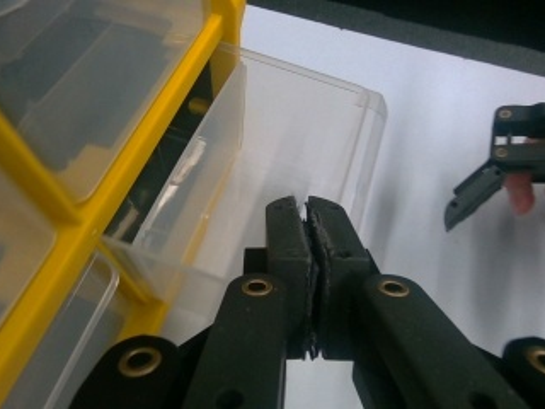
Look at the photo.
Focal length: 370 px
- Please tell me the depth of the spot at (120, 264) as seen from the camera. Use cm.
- 15.0 centimeters.
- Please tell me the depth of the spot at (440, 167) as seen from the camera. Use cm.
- 29.9 centimeters.
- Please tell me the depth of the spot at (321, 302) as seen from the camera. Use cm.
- 8.2 centimeters.
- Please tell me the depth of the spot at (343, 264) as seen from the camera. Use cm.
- 8.0 centimeters.
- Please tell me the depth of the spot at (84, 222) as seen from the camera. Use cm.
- 12.0 centimeters.
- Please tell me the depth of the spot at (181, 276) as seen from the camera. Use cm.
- 14.2 centimeters.
